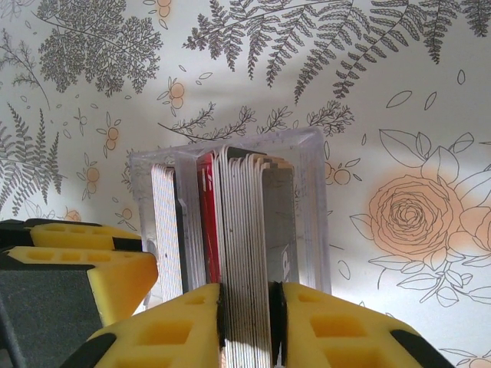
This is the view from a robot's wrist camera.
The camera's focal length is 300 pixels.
What distance lies between the edge-on credit cards @ (242, 222) and the tips of the gripper?
Answer:
Approx. 2.5 centimetres.
